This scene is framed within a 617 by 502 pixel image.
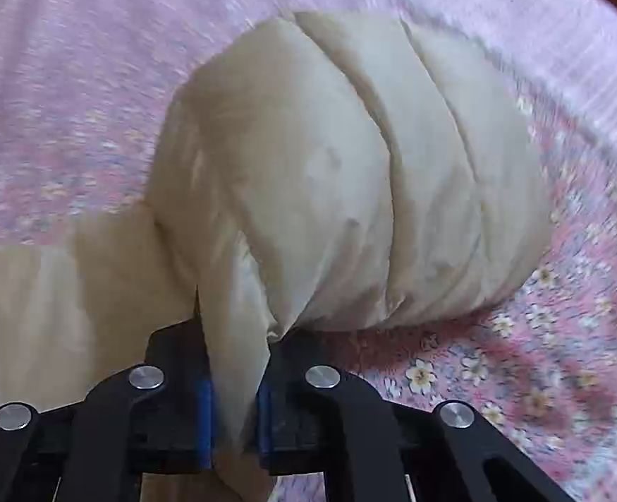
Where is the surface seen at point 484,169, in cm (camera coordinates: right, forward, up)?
(5.3, 12.1, 2.2)

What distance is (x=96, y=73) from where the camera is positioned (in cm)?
24.7

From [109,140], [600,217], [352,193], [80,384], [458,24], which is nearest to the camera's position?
[352,193]

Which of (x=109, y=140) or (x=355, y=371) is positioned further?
(x=109, y=140)

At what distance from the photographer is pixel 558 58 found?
0.231 metres

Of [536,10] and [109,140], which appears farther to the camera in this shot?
[536,10]

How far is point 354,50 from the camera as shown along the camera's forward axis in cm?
11.1

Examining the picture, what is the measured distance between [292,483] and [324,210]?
9.2cm

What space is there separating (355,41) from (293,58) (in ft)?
0.067

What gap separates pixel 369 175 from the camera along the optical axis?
0.101 meters

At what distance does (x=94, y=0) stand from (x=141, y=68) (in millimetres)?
167

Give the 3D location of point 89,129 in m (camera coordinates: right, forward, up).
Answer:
(-0.123, 0.217, 0.067)

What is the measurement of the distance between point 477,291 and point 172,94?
194mm

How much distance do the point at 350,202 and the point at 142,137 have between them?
0.157 m

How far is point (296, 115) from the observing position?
9.8cm

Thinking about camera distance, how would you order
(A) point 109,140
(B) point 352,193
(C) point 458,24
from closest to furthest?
1. (B) point 352,193
2. (A) point 109,140
3. (C) point 458,24

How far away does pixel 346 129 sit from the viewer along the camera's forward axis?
0.101m

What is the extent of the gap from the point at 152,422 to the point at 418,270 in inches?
2.88

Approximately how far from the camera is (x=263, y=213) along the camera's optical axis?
9.2 cm

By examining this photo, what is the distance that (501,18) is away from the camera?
254 millimetres

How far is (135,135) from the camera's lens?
0.212m

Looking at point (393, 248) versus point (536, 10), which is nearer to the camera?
point (393, 248)

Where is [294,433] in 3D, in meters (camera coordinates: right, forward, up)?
(-0.001, 0.073, -0.033)
